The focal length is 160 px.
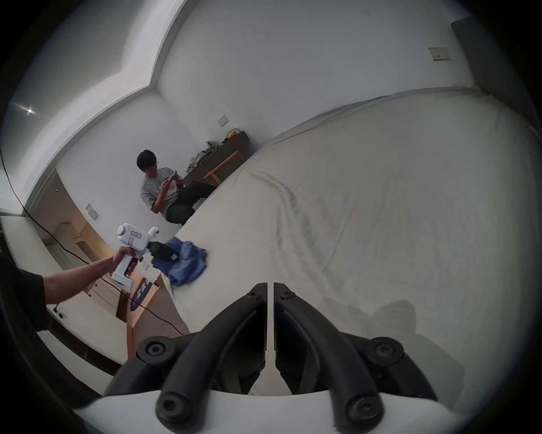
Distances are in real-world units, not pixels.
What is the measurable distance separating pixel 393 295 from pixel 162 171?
1954 mm

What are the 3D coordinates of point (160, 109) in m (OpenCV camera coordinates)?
(-1.682, -1.637, 1.682)

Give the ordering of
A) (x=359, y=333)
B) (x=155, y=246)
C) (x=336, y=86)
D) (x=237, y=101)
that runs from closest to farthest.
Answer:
1. (x=359, y=333)
2. (x=155, y=246)
3. (x=336, y=86)
4. (x=237, y=101)

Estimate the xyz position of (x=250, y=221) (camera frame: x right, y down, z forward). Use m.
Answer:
(-0.058, 0.013, 0.455)

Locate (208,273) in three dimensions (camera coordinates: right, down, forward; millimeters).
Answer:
(-162, 144, 379)

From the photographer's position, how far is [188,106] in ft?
5.387

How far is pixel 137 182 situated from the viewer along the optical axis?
1.596 m

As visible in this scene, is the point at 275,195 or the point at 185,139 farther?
the point at 185,139

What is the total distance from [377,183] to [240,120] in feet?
5.519

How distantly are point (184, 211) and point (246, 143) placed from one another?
3.212ft

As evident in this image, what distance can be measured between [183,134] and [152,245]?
225.0cm

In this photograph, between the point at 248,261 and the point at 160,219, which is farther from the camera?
the point at 160,219

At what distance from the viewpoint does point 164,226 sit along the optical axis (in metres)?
1.848

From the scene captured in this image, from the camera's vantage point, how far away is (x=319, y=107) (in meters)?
1.062

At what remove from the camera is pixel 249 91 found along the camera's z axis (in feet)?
3.957

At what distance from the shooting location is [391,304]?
12.8 cm

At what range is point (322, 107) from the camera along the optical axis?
105.1 cm

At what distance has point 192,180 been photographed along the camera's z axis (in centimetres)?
178.9

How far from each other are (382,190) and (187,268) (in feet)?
1.646

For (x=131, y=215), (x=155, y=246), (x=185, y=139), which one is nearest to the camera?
(x=155, y=246)

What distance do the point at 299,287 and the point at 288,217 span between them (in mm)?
176

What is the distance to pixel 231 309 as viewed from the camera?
2.85 inches

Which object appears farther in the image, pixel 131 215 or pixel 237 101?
pixel 131 215
